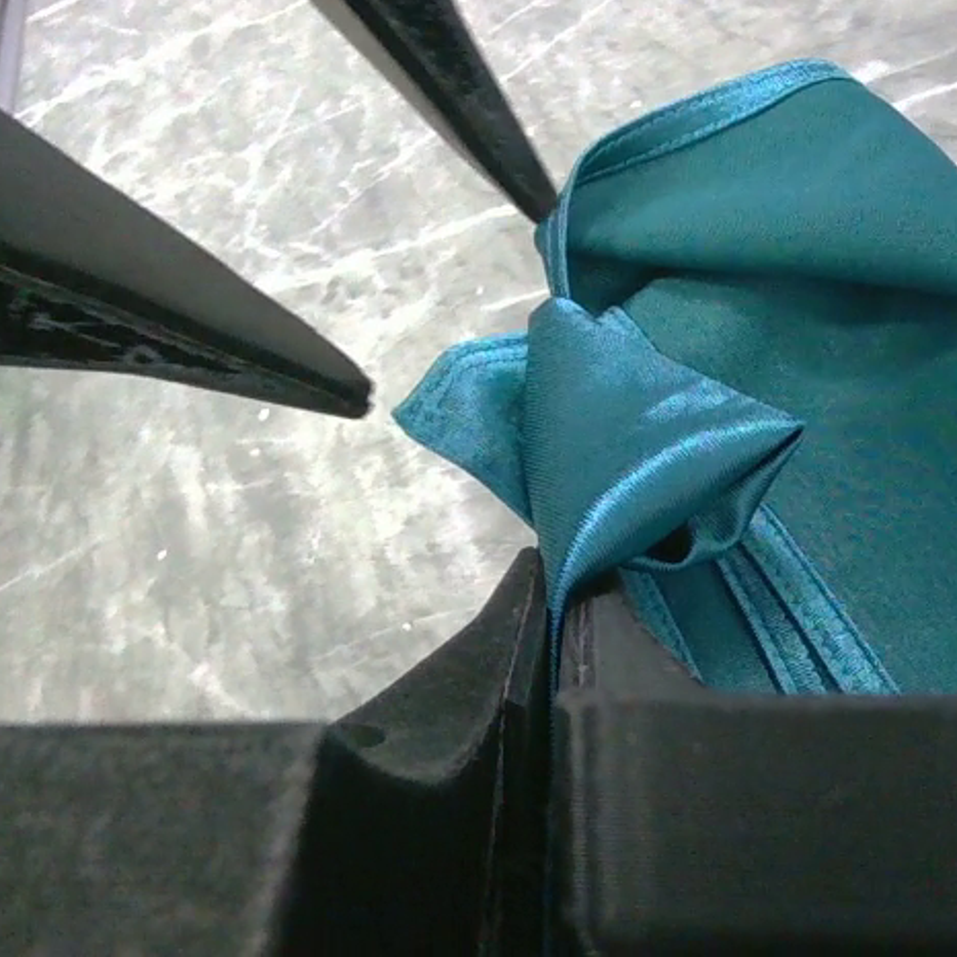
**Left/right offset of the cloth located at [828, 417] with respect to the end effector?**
0.045 meters to the right

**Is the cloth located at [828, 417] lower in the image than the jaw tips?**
no

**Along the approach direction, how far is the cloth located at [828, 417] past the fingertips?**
around 0.026 meters

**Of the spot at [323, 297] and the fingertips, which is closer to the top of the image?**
the spot at [323, 297]

